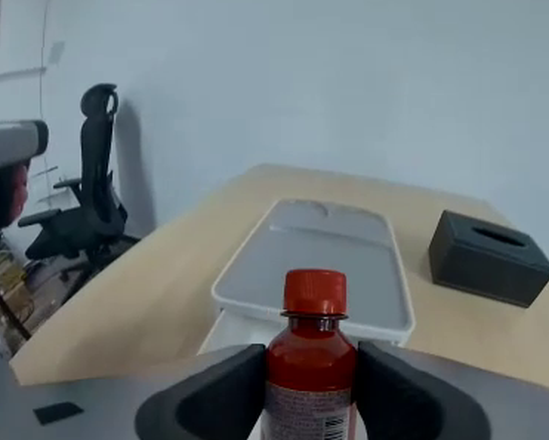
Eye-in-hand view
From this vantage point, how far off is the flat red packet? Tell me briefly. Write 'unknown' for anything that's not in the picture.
unknown
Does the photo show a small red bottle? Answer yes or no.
Yes
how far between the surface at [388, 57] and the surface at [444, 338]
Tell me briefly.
Between the surface at [388, 57] and the surface at [444, 338], the distance is 0.901 m.
